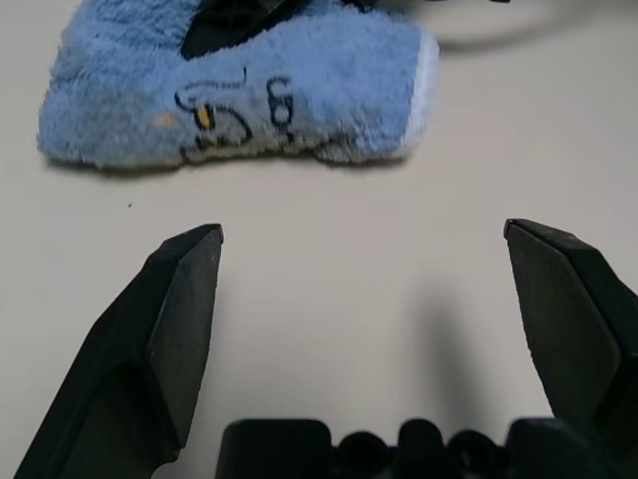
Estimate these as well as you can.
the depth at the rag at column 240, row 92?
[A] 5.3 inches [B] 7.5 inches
[B]
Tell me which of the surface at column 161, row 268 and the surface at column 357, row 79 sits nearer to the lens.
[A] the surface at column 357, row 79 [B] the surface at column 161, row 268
[B]
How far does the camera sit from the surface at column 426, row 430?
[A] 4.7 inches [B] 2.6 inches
[B]
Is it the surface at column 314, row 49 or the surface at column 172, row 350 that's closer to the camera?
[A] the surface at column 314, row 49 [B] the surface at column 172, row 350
[B]
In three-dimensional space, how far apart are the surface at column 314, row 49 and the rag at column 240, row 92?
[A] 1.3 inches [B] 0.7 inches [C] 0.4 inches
[A]
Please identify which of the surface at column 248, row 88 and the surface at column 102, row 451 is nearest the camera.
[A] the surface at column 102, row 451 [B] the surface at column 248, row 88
[A]
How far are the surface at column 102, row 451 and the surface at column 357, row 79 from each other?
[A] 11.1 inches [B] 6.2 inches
[B]
